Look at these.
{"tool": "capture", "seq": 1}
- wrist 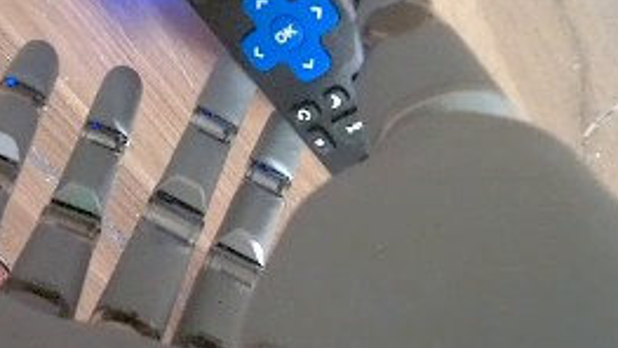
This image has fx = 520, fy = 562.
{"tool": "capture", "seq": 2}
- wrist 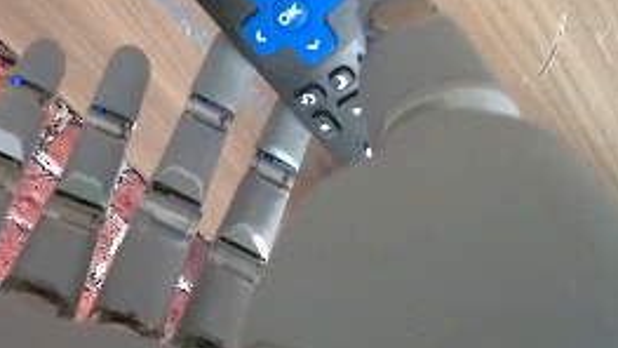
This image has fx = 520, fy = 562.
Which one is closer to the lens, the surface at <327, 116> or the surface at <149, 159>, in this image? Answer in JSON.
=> {"result": "surface at <327, 116>"}
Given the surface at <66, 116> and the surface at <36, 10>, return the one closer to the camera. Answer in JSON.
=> {"result": "surface at <36, 10>"}
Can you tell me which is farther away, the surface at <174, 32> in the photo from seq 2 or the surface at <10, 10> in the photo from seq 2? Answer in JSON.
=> {"result": "surface at <10, 10> in the photo from seq 2"}
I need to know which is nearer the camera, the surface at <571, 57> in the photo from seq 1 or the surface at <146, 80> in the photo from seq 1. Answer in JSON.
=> {"result": "surface at <571, 57> in the photo from seq 1"}
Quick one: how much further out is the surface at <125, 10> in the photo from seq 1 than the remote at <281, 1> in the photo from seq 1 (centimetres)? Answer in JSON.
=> {"result_cm": 5.2}
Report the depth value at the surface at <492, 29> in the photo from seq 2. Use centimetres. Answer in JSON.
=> {"result_cm": 30.4}
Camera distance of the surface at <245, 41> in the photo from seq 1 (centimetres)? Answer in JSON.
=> {"result_cm": 13.8}
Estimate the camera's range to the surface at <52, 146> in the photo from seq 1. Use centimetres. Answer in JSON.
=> {"result_cm": 27.8}
